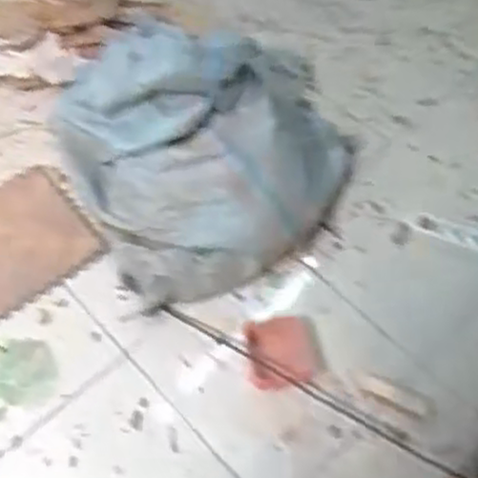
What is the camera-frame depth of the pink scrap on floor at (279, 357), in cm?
142.6
